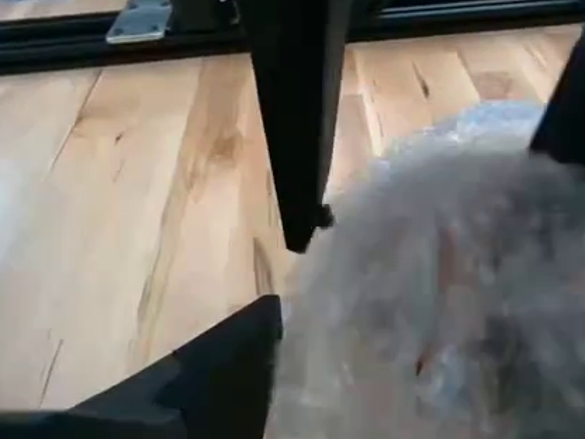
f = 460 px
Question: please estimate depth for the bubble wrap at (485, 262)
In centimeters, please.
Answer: 8.0 cm or so.

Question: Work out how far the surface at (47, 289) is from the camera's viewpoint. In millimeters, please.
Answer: The camera is 237 mm from the surface at (47, 289).

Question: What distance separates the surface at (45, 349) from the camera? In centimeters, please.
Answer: It's about 21.3 cm away.

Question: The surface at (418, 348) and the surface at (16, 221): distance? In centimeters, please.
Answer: That's roughly 26.5 cm.

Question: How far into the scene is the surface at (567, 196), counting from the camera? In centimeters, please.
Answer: I'd estimate 8.0 cm.

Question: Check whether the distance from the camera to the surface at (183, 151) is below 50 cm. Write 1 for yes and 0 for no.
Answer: 1

